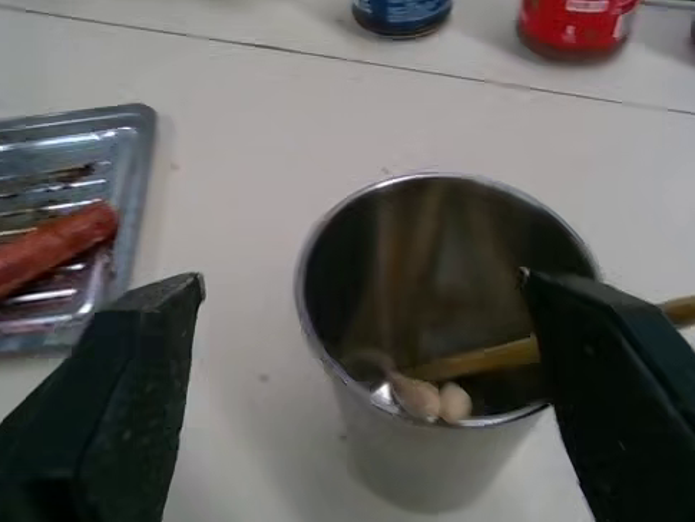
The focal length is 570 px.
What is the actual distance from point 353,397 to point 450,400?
56mm

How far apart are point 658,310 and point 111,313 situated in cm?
7.3

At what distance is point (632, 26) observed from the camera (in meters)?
0.301

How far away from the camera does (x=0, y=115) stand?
1.028ft

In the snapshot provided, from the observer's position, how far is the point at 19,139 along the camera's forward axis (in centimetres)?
28.5

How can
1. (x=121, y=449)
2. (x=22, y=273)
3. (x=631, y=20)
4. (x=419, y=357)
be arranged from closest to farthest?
1. (x=121, y=449)
2. (x=419, y=357)
3. (x=22, y=273)
4. (x=631, y=20)

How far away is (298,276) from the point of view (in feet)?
0.411

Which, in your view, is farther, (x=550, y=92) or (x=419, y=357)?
(x=550, y=92)

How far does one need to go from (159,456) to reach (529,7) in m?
0.303

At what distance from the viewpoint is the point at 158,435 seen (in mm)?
75

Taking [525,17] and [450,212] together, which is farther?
[525,17]

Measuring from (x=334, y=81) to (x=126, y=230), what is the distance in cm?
14.5

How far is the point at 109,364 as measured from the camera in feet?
0.217

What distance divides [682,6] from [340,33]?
0.209 meters

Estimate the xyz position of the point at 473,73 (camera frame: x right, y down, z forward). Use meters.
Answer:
(0.070, -0.104, 0.313)

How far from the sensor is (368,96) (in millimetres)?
305

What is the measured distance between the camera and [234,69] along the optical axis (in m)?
0.327

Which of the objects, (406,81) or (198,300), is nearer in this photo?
(198,300)

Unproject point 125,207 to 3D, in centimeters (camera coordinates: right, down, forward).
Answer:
(-9.8, -2.4, 24.7)

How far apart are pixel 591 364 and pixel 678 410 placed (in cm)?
1.7

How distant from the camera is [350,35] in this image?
34.2cm

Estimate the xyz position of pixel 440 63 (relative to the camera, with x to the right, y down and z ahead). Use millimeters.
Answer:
(53, -113, 320)

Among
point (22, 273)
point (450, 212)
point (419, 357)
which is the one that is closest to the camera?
point (450, 212)
